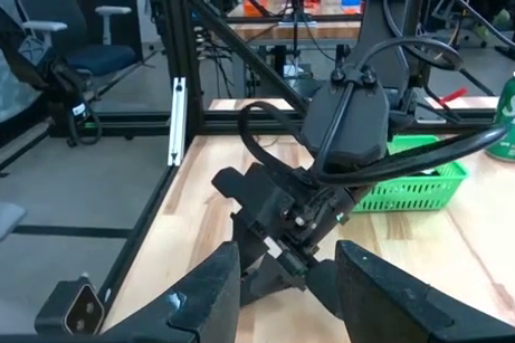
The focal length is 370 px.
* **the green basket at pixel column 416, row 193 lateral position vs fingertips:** right: 17.5 centimeters
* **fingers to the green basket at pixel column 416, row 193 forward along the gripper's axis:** 31.4 centimeters
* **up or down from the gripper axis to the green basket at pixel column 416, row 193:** down
